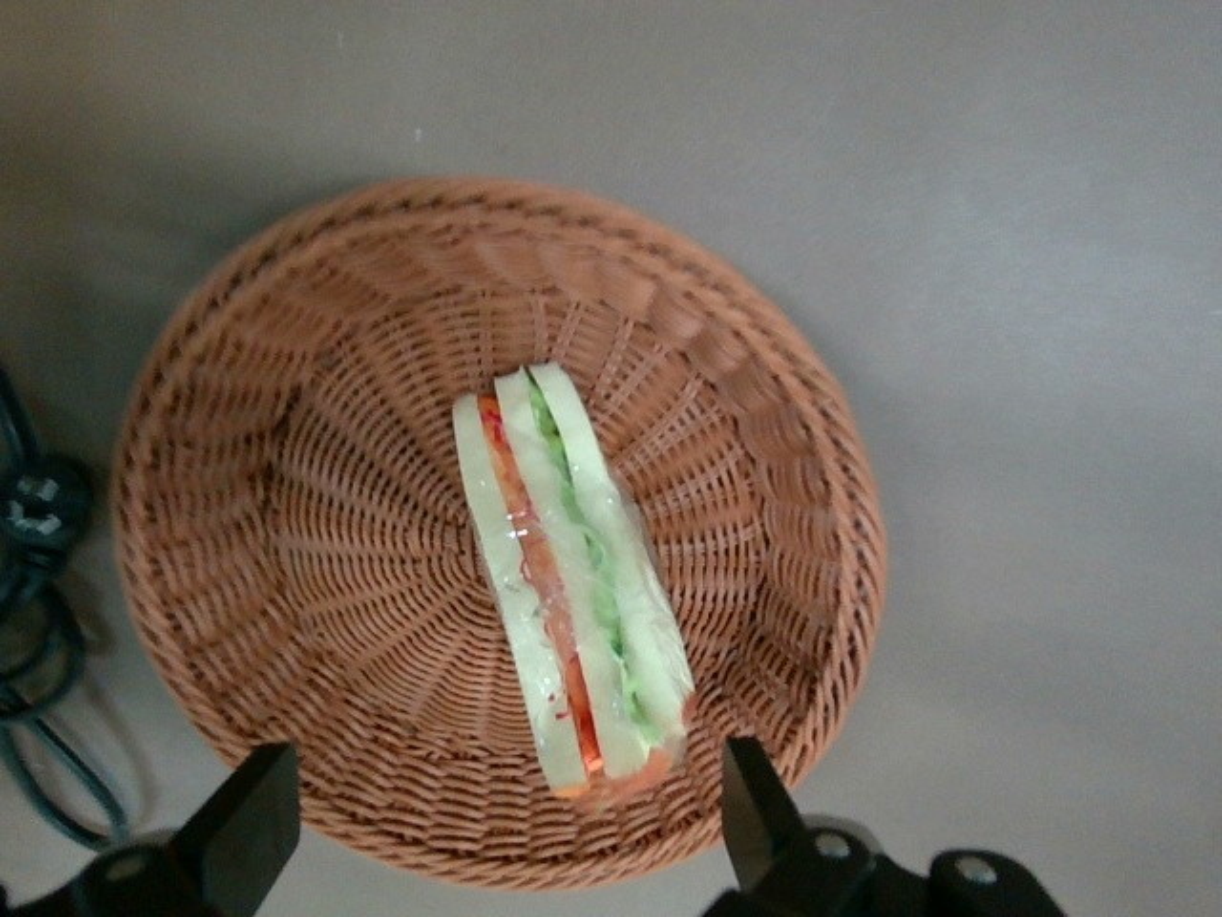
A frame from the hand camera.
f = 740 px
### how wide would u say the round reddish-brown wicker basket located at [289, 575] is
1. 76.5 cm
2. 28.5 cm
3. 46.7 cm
2. 28.5 cm

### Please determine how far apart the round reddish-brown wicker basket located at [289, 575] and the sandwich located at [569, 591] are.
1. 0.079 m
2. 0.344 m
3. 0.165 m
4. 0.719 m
3. 0.165 m

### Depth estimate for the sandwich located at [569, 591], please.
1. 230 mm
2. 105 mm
1. 230 mm

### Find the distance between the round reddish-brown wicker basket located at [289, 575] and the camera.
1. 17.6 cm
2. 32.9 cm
2. 32.9 cm

